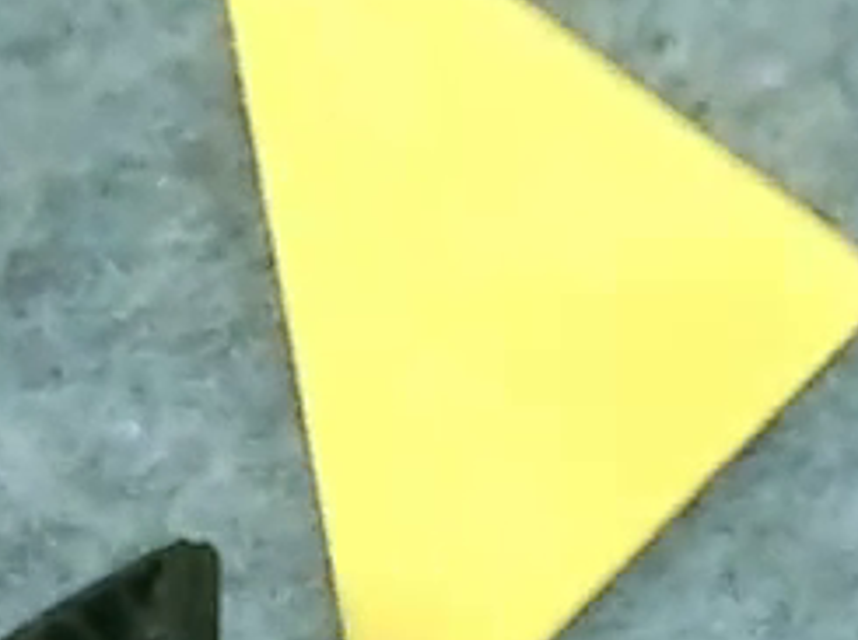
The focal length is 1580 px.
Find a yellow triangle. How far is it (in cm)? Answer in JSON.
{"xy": [548, 302], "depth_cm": 12.9}
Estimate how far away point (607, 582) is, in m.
0.141
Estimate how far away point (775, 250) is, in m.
0.126
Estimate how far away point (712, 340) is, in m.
0.129
